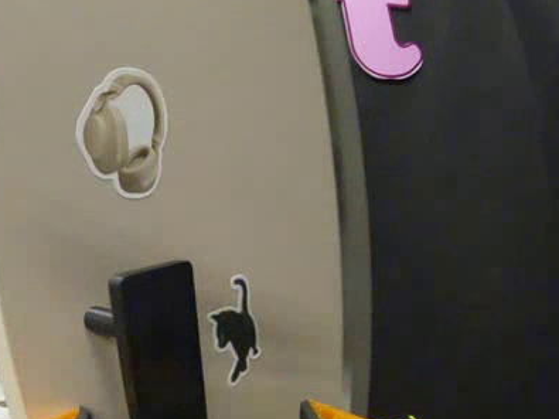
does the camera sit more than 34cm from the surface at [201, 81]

nope

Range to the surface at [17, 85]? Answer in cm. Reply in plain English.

Measured from the camera, the surface at [17, 85] is 11.7cm away.

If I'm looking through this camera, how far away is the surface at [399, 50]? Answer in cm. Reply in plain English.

The z-distance from the camera to the surface at [399, 50] is 77.5cm.

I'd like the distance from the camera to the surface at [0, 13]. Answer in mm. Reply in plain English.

The distance between the lens and the surface at [0, 13] is 109mm.

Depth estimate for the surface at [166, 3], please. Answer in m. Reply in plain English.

In camera coordinates, the surface at [166, 3] has a depth of 0.180m.

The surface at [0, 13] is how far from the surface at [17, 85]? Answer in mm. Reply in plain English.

The surface at [0, 13] lies at a distance from the surface at [17, 85] of about 29mm.

